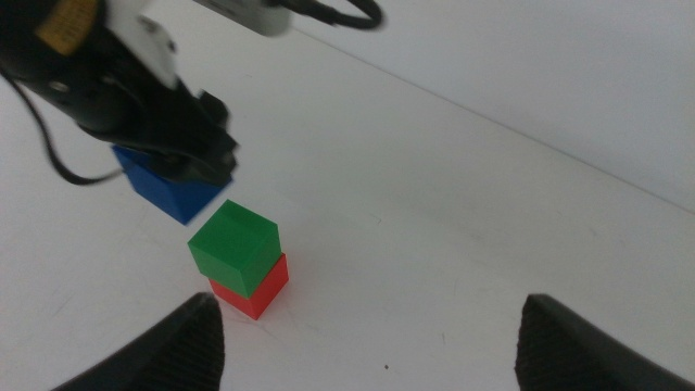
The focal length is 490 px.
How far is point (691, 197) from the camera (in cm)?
53.8
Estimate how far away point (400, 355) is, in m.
0.438
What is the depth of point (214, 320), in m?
0.110
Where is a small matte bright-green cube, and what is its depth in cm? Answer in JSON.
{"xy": [235, 243], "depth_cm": 38.7}
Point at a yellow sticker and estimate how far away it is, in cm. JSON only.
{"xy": [63, 30], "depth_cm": 18.5}
